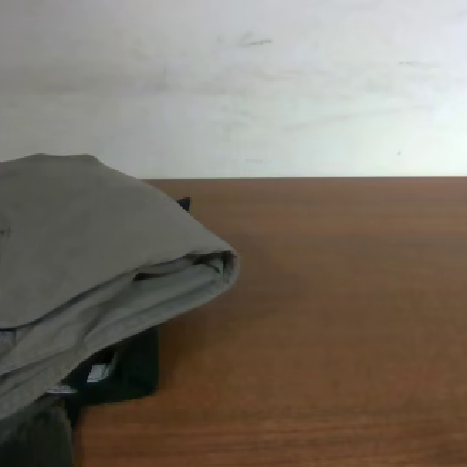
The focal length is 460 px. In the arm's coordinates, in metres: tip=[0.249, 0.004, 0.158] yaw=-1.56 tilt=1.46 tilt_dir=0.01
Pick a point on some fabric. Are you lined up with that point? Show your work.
Fabric: at (27, 257)
Spot straight below the gripper: below the picture
Offset right in the picture ≈ -0.181 m
Offset up in the picture ≈ 0.197 m
Picture right, in the arm's axes = (cos(yaw), sin(yaw)) = (cos(-1.56), sin(-1.56)) = (0.011, -1.000)
Picture up, in the arm's axes = (-sin(yaw), cos(yaw)) = (1.000, 0.011)
Move = offset right × picture right + offset up × picture up = -0.181 × (0.011, -1.000) + 0.197 × (1.000, 0.011) = (0.195, 0.183) m
Goal = tip + move = (0.249, 0.004) + (0.195, 0.183) = (0.444, 0.187) m
Distance to move = √(0.195² + 0.183²) = 0.267 m
Lined up (within 0.02 m)? 0.267 ≥ 0.02, so no
